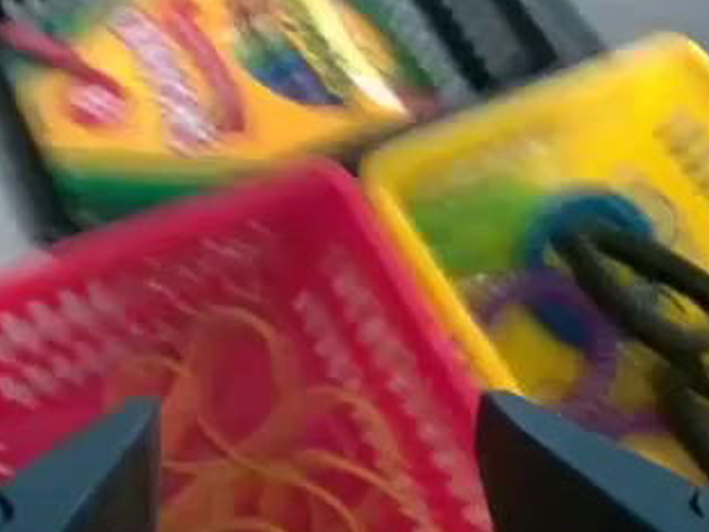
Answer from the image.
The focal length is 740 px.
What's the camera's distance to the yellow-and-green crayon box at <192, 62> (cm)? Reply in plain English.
Somewhere near 20.9 cm.
